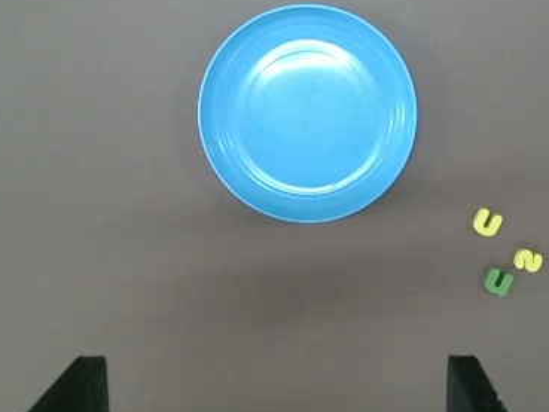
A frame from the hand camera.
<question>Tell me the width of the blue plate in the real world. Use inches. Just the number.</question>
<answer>7.7</answer>
